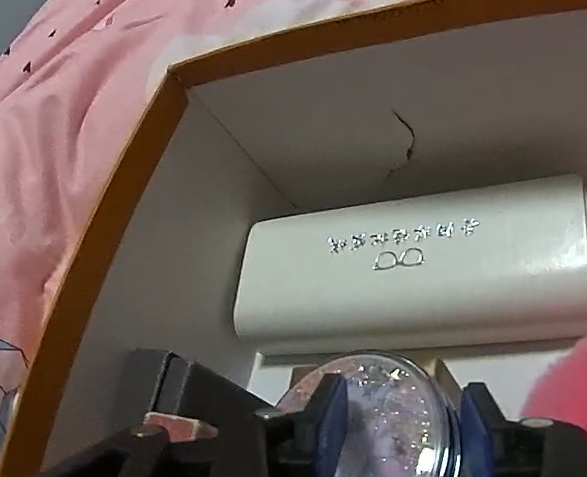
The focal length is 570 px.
Roughly how far is the spot at pixel [12, 204] from the spot at pixel [471, 373] in the actual scene?
1) 153 mm
2) 316 mm
3) 74 mm
4) 36 mm
2)
What's the camera's distance to the spot at pixel [104, 246]?
1) 211 mm
2) 103 mm
1)
which one is more distant the spot at pixel [249, 29] or the spot at pixel [560, 233]
1) the spot at pixel [249, 29]
2) the spot at pixel [560, 233]
1)
For this image, determine the depth of the spot at pixel [12, 204].
1) 368 mm
2) 539 mm
1)
Report the depth value at the spot at pixel [212, 277].
1) 262 mm
2) 122 mm
1)
Can you tell how far the spot at pixel [471, 373] is from the camera?
1) 217 mm
2) 105 mm
1)
